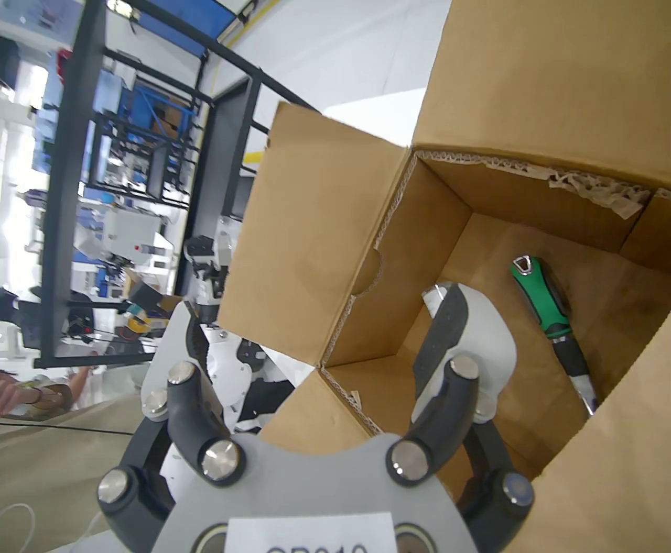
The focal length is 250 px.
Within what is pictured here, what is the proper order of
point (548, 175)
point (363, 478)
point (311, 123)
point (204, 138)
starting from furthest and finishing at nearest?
point (204, 138)
point (311, 123)
point (548, 175)
point (363, 478)

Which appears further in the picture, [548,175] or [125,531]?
[548,175]

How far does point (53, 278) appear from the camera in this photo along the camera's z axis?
0.502 meters

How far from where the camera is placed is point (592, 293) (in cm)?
23.0

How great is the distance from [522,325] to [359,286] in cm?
18.9

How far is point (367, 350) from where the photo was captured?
32.5 centimetres

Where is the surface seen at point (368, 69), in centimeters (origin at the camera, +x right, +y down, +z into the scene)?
(25.3, -118.9, 130.2)

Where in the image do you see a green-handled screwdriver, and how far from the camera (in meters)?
(551,309), 0.239 meters

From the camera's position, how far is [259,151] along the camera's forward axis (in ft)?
6.918

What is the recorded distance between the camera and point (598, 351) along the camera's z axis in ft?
0.739

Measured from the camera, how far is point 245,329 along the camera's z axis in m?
0.285

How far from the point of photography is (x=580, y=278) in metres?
0.237

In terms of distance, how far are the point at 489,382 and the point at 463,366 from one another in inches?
0.55

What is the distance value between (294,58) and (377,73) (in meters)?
1.003

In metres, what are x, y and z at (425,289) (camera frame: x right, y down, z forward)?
(0.140, 0.008, 0.344)

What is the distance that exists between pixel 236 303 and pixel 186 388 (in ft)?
0.701

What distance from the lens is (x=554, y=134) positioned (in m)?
0.136

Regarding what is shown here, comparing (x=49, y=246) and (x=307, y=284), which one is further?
(x=49, y=246)
